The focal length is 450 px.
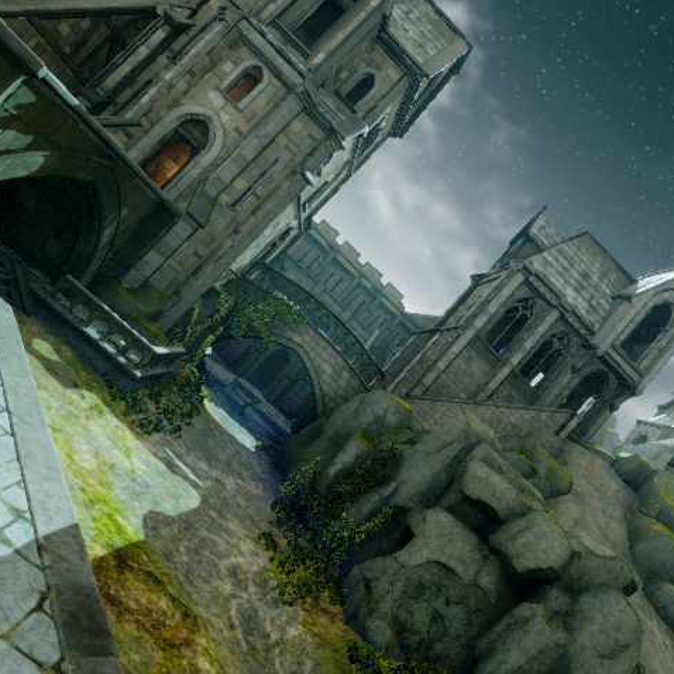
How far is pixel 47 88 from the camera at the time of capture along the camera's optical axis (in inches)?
395

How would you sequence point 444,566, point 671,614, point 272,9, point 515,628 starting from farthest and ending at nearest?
point 272,9, point 671,614, point 444,566, point 515,628

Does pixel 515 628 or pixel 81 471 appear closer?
pixel 81 471

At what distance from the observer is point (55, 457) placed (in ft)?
27.2

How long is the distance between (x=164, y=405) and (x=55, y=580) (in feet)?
39.2

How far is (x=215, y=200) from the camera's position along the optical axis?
2011cm

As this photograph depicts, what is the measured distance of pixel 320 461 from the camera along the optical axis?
20855mm

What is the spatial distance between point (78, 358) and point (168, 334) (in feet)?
17.8

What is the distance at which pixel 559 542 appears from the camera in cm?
1328

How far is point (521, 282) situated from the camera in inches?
1076

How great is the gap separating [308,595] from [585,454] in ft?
59.8

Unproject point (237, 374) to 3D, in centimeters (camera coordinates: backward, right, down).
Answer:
(-3994, -843, 336)

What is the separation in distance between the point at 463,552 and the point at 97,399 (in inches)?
487

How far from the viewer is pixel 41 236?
16870 millimetres

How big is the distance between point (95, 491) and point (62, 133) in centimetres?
823

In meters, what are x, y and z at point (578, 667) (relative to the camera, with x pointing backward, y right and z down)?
(-11.40, 6.66, 9.11)

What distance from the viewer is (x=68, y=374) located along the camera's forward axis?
14.0 m

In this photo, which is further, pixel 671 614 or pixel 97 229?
pixel 671 614

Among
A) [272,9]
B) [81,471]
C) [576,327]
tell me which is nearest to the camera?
[81,471]

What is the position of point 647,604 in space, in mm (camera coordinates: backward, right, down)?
(-16615, 12563, 10801)

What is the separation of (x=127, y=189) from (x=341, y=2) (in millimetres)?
15296

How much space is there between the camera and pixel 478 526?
15.0m

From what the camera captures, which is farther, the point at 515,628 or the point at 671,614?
the point at 671,614
